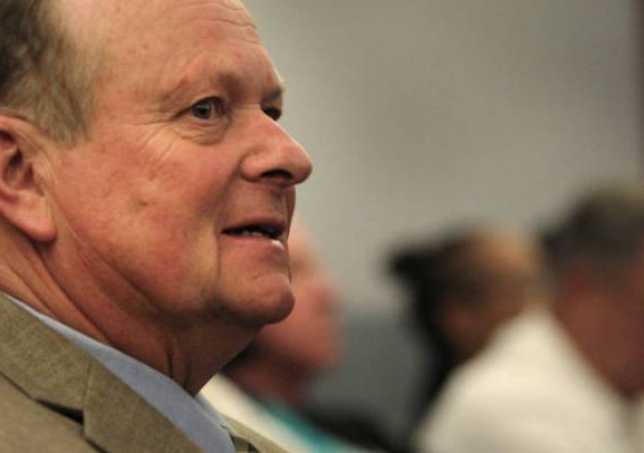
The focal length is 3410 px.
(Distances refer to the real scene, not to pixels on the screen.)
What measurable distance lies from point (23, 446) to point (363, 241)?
6.99m

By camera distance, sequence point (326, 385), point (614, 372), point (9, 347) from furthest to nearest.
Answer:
point (326, 385) > point (614, 372) > point (9, 347)

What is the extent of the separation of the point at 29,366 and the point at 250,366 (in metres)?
3.48

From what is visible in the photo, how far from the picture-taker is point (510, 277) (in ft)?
30.2

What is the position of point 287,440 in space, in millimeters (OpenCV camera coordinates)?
(-59, 363, 5796)

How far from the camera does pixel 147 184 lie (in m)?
2.96

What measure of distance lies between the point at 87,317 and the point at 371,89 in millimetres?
6685

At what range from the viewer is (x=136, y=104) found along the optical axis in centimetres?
297

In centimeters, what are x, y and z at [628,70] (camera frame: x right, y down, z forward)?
(104, -53, 1161)

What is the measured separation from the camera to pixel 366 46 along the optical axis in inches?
382

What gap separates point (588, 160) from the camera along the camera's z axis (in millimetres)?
11106

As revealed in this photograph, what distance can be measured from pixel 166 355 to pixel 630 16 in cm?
869

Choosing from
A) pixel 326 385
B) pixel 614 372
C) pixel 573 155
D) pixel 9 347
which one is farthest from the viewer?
pixel 573 155

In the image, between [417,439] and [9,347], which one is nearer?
[9,347]

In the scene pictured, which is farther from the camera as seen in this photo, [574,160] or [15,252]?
[574,160]

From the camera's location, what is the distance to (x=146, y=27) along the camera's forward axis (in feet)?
9.80

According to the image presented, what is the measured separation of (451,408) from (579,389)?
291 mm

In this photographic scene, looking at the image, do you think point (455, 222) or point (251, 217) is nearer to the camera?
point (251, 217)

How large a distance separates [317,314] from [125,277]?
3582 millimetres

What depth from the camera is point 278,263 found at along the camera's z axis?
10.0 feet

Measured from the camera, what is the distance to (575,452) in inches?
288

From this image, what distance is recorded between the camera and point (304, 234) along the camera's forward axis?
23.1 feet

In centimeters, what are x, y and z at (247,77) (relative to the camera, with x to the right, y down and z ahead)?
(-7, -14, 310)
